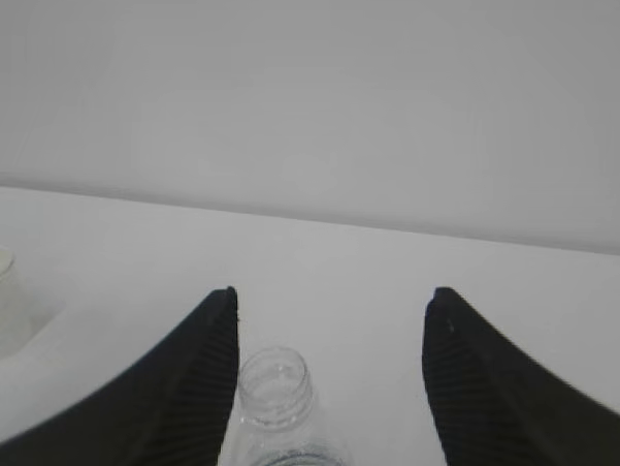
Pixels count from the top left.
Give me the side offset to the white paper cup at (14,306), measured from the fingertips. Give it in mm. 272 millimetres to the left
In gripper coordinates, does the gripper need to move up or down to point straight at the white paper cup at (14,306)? down
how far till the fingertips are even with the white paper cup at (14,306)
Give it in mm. 280 millimetres
